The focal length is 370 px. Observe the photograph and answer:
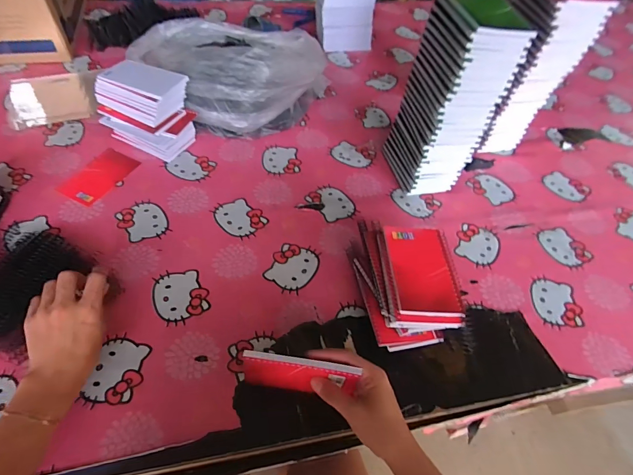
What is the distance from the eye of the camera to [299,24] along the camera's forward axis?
3.715 ft

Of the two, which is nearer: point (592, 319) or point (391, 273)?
point (391, 273)

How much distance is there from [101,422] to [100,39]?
3.075 feet

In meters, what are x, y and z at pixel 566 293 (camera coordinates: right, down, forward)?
(0.393, 0.090, 0.605)

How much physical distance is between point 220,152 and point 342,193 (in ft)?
0.829

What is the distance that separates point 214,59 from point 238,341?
493 millimetres

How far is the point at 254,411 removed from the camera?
435mm

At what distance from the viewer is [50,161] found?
657 mm

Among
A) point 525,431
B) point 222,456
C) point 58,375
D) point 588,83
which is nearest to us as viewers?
point 58,375

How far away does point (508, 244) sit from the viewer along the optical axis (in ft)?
2.134

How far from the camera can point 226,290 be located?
0.529 meters

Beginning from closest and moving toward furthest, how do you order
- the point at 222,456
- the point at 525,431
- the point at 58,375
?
the point at 58,375 < the point at 222,456 < the point at 525,431

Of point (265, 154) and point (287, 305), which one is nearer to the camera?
point (287, 305)

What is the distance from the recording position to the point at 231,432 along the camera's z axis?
0.420 m

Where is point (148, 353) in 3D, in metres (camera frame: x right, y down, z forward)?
(-0.219, 0.151, 0.459)

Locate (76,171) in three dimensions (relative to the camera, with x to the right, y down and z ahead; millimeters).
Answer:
(-440, -119, 649)

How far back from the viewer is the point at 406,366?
49.4 cm

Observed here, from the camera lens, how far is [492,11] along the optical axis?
0.553m

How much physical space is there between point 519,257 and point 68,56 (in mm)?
1062

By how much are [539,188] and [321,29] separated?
2.182 ft

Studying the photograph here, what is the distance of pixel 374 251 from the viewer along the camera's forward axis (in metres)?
0.505

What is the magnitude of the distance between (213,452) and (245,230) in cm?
32.5

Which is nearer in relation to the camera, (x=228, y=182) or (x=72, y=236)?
(x=72, y=236)
